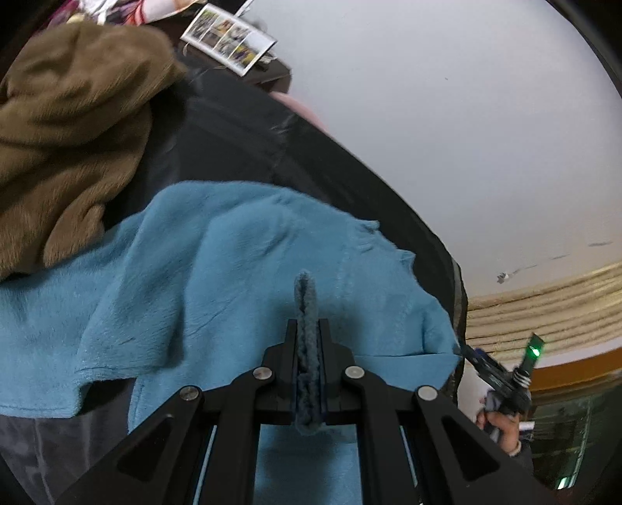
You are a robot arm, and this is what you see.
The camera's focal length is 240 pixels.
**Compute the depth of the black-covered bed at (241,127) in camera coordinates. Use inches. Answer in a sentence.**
The distance from the camera to the black-covered bed at (241,127) comes out to 9 inches.

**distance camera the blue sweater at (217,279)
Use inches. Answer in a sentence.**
Along the camera's viewing axis, the blue sweater at (217,279) is 7 inches out.

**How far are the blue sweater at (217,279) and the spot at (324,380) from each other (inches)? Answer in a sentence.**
The estimated distance from the spot at (324,380) to the blue sweater at (217,279) is 5 inches.

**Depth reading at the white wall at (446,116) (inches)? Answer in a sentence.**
In camera coordinates, the white wall at (446,116) has a depth of 22 inches.

